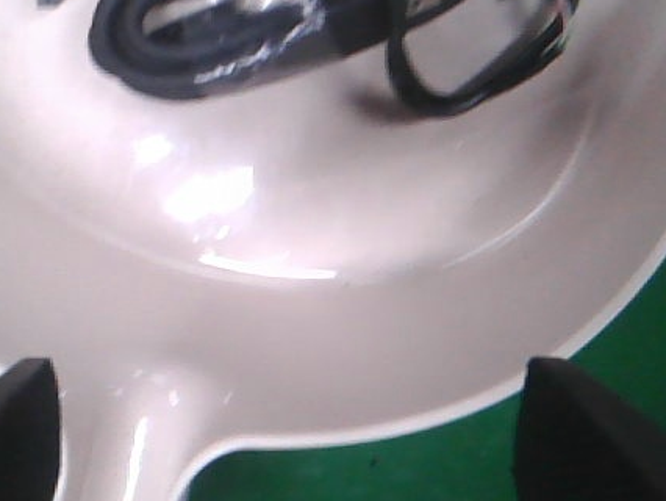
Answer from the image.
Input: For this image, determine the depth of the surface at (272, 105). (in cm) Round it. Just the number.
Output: 21
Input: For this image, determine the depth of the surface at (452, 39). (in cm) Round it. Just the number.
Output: 21
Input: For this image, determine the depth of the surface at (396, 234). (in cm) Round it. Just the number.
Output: 21
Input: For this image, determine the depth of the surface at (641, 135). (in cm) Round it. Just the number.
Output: 18
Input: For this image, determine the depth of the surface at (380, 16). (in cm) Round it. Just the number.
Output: 19
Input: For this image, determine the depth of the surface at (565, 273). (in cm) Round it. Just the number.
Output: 18
